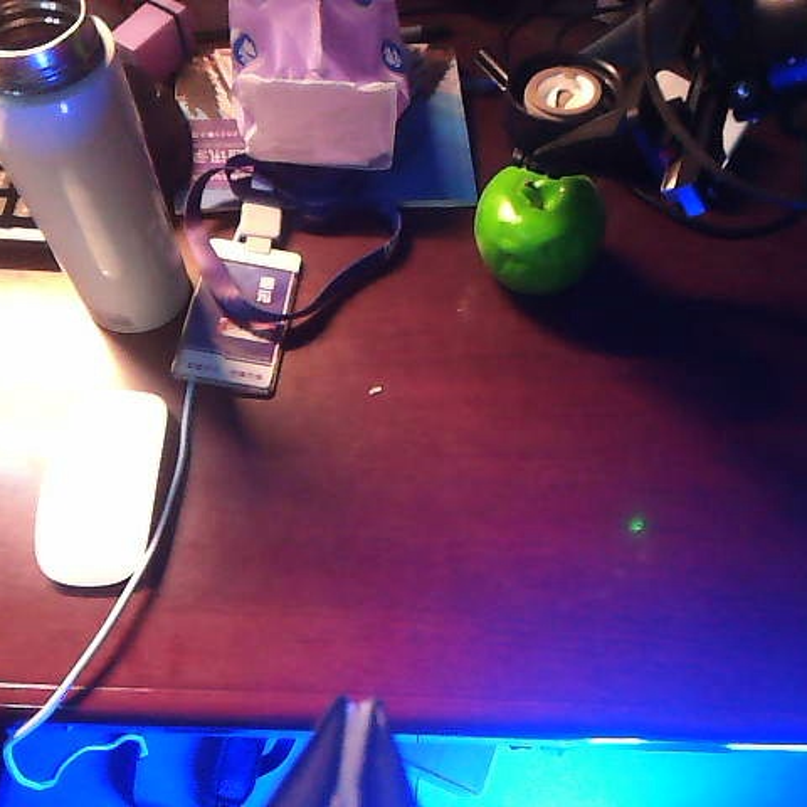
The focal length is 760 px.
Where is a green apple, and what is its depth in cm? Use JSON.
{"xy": [538, 226], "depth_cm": 45.4}
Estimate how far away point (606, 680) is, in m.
0.404
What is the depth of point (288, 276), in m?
0.496
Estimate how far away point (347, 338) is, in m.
0.485
